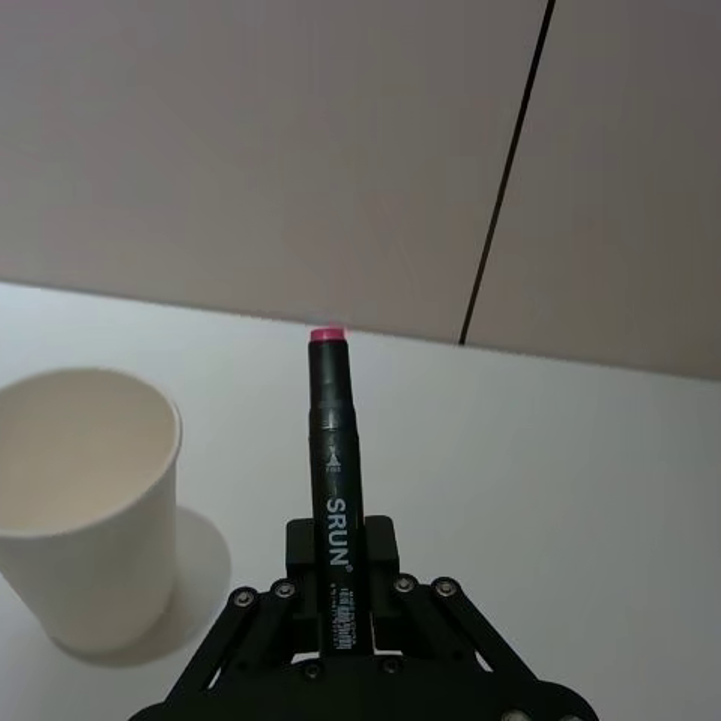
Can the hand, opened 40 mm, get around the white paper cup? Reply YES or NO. NO
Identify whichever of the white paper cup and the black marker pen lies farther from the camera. the white paper cup
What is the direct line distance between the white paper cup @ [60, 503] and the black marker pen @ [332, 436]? 176 mm
